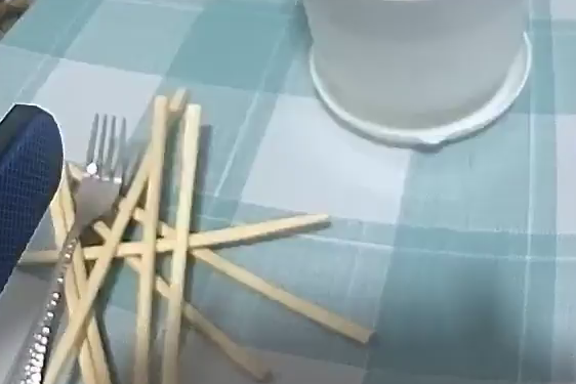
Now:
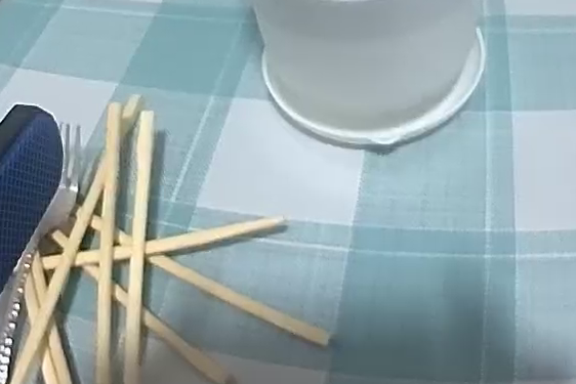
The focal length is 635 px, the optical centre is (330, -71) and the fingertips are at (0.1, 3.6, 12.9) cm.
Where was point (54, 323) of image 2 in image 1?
[94, 313]
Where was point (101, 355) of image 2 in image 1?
[140, 347]
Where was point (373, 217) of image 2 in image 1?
[416, 216]
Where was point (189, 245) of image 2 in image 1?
[231, 239]
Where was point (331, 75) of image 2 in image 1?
[379, 73]
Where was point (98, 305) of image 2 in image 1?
[139, 297]
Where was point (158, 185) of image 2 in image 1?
[203, 179]
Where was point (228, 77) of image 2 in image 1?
[273, 73]
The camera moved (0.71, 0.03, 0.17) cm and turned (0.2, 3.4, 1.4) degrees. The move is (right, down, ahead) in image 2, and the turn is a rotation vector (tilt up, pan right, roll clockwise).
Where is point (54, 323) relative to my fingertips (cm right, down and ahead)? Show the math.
Same point in image 1: (94, 313)
Lens distortion: too large to triangulate
Depth by eye ≈ 20.7 cm
Right of the camera ≈ -11.4 cm
Down from the camera ≈ 16.3 cm
From the fingertips = (right, down, depth) − fingertips = (-11.4, 16.3, 20.7) − (0.1, 3.6, 12.9) = (-11.5, 12.7, 7.8) cm
Would closing now pinch that exact spot? no
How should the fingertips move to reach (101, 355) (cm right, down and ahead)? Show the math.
Same point in image 1: (140, 347)
Lens distortion: too large to triangulate
Depth by eye ≈ 19.6 cm
Right of the camera ≈ -9.0 cm
Down from the camera ≈ 16.8 cm
From the fingertips = (right, down, depth) − fingertips = (-9.0, 16.8, 19.6) − (0.1, 3.6, 12.9) = (-9.1, 13.2, 6.7) cm
Would closing now pinch that exact spot? no
